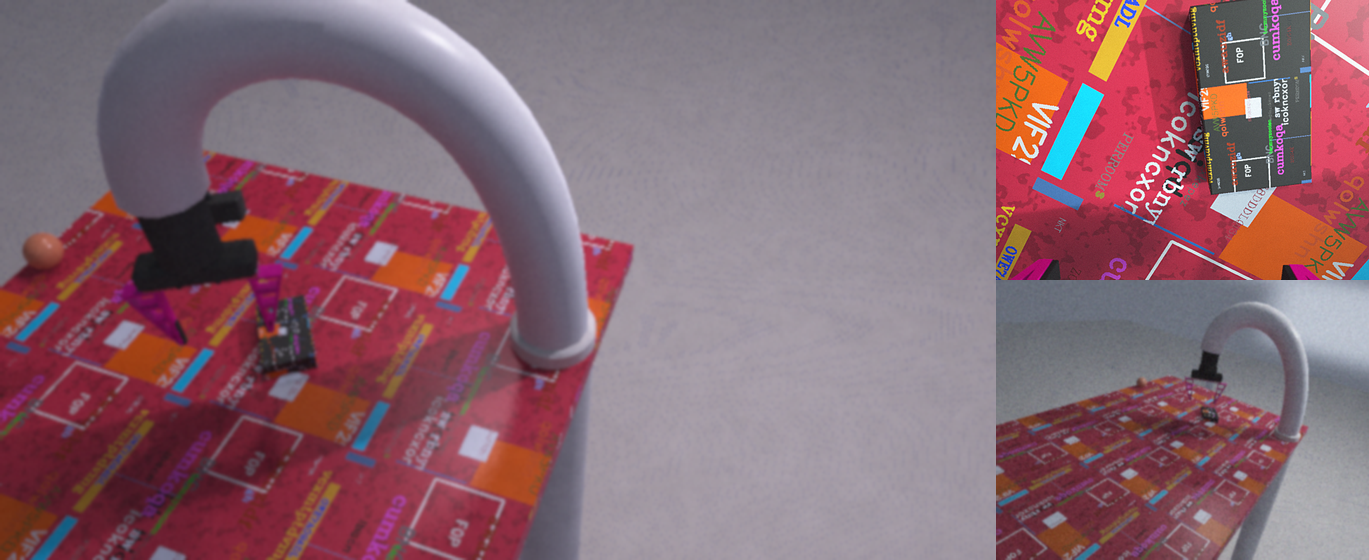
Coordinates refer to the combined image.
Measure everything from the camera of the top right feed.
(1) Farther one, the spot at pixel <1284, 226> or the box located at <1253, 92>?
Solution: the spot at pixel <1284, 226>
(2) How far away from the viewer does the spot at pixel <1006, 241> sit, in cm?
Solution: 17.8 cm
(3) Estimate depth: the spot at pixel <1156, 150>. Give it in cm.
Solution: 16.4 cm
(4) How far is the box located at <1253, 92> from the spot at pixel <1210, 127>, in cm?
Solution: 2.6 cm
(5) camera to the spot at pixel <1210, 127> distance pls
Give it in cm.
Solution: 14.0 cm
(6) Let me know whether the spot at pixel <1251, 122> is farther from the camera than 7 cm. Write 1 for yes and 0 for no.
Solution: 1
